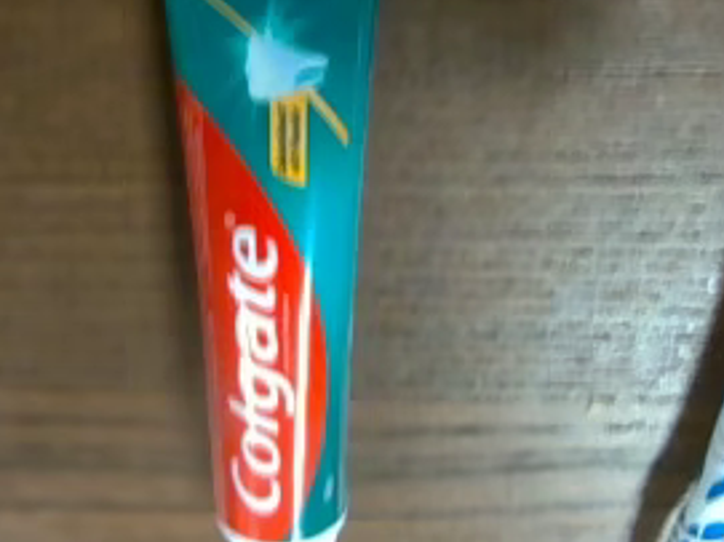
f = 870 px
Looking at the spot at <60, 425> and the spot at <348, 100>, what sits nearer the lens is the spot at <348, 100>.
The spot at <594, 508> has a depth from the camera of 16.6 cm.
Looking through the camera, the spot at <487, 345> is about 14.7 cm away.
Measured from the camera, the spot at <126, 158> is 12.8 cm away.
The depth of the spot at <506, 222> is 13.5 cm.
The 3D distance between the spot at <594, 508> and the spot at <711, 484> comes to 2.4 cm.
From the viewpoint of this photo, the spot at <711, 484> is 15.1 cm away.
